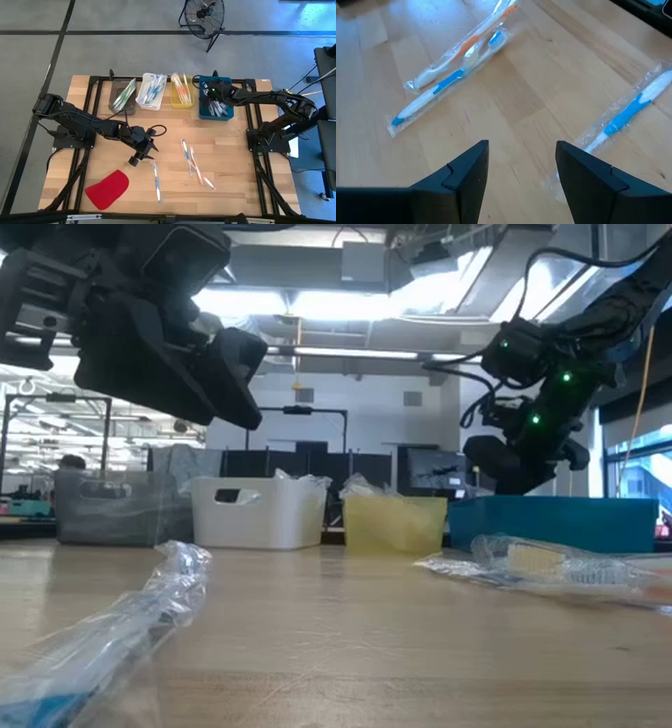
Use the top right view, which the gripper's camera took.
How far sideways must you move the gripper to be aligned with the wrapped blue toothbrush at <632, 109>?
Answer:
The lateral move that lines the hand up with the wrapped blue toothbrush at <632, 109> is 12.2 cm to the right.
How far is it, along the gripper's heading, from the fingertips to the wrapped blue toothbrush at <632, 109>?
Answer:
In the pointing direction, the distance still to close between the jaws and the wrapped blue toothbrush at <632, 109> is 9.8 cm.
